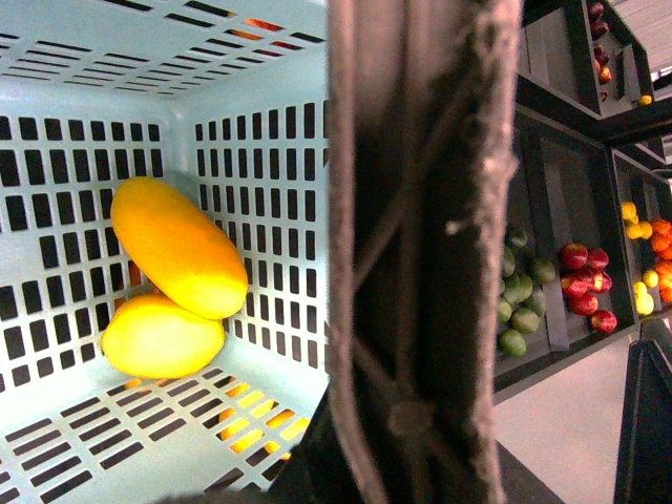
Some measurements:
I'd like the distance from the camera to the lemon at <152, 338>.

Around 27.6 centimetres.

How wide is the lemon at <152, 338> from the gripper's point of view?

Somewhere near 7.1 centimetres.

